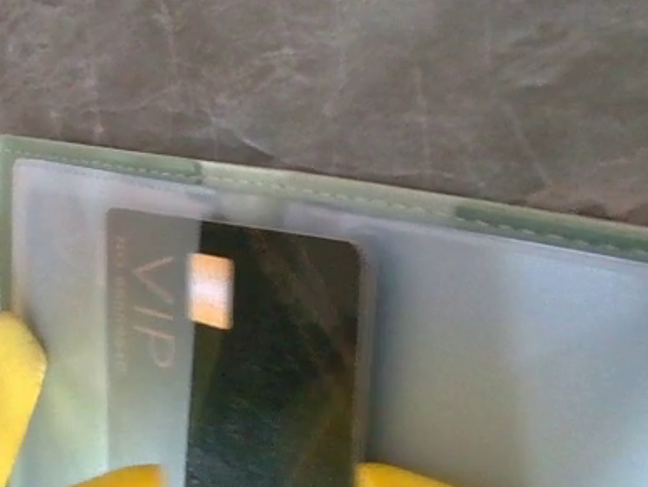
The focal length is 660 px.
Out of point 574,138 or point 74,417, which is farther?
point 74,417

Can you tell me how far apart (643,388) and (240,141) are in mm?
67

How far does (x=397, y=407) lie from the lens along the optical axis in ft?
0.312

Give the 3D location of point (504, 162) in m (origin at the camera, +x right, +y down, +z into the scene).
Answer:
(0.023, -0.010, 0.087)

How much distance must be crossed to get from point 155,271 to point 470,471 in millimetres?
58

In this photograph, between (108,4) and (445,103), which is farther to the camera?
(108,4)

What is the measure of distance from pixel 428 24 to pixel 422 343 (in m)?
0.043

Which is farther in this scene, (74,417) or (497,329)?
(74,417)

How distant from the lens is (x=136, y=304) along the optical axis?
0.367 ft

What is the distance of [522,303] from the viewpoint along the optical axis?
0.085 meters

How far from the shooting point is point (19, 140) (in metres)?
0.138

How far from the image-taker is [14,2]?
13.5 cm

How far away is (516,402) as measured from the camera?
0.086m

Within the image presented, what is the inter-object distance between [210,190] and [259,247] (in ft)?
0.059

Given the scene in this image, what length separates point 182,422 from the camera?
0.106 metres

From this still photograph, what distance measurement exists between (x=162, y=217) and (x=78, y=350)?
0.036 m

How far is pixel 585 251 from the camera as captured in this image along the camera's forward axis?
0.082 m

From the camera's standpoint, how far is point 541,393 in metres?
0.085

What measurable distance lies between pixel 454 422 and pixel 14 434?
0.257 ft

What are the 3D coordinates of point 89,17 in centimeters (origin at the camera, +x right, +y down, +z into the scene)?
(-4.5, -4.4, 12.3)

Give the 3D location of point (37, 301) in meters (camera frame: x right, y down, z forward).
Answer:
(-0.060, 0.012, 0.133)
